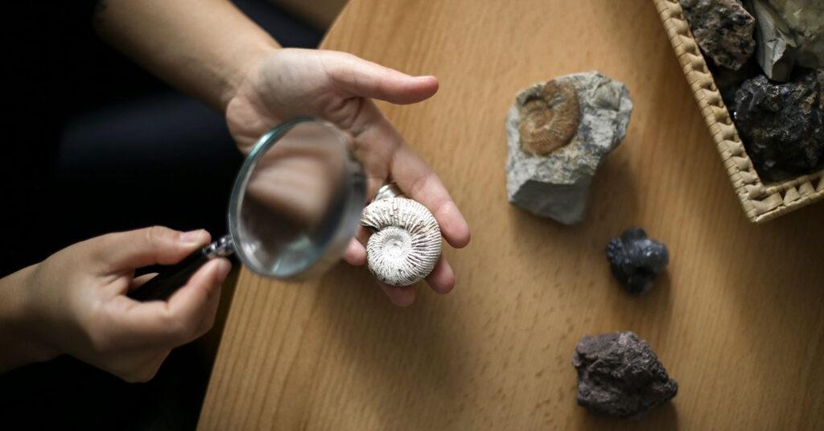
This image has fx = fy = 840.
Query: What's the actual width across the dark mineral chunk @ x=620, y=375?
a: 0.137 meters
b: 0.069 meters
Result: b
Query: Could you tell me whether the magnifying glass @ x=283, y=207 would fit into a gap 0.16 meters wide?
a: No
b: Yes
Result: b
Query: For my lab report, what is the width of the speckled gray rock @ x=562, y=141?
a: 0.068 meters
b: 0.038 meters
Result: a
Query: How much is the width of the spiral fossil shell @ x=401, y=240?
a: 0.029 meters
b: 0.048 meters
c: 0.078 meters
Result: b
